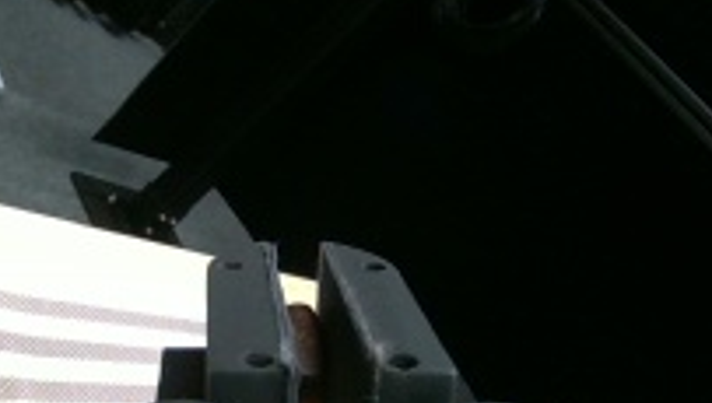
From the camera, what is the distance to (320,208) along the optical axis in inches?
69.45

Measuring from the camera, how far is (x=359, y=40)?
165.4cm

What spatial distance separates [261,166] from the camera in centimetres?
186.9

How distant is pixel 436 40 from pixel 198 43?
0.49 meters

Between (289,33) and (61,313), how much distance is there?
53.11 inches

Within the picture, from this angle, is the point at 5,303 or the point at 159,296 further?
the point at 159,296

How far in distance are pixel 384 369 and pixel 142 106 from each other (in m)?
1.62

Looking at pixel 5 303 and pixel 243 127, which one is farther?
pixel 243 127

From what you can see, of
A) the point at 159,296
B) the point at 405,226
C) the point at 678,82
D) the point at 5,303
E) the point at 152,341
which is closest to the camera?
the point at 5,303

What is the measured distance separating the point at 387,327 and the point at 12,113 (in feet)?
6.21

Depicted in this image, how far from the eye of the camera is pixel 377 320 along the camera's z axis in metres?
0.09

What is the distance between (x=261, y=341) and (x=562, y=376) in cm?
142.6

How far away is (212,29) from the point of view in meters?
1.55

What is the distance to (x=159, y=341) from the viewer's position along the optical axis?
386 mm

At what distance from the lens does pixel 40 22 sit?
2243 mm

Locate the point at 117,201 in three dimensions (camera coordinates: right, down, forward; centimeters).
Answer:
(-58.4, -0.2, 180.6)

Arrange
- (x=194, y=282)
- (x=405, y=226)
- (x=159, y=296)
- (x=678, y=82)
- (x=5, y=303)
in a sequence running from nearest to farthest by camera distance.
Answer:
1. (x=5, y=303)
2. (x=159, y=296)
3. (x=194, y=282)
4. (x=678, y=82)
5. (x=405, y=226)

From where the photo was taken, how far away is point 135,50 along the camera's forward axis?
2.71 metres

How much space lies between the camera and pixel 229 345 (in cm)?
8.2

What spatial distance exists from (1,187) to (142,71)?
3.808 ft

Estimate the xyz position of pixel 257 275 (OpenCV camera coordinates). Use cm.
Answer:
(-1.4, 1.0, 10.5)

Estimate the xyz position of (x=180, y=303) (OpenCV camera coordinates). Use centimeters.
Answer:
(-10.2, 5.9, 42.9)

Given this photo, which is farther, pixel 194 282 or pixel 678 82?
pixel 678 82
